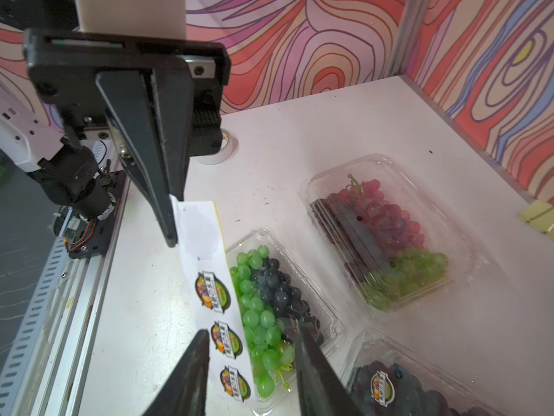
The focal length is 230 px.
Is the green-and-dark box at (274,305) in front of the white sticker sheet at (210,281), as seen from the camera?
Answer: nope
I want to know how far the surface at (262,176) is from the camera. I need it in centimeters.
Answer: 48.8 cm
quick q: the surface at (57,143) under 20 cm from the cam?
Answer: nope
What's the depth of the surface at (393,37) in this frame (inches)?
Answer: 25.5 in
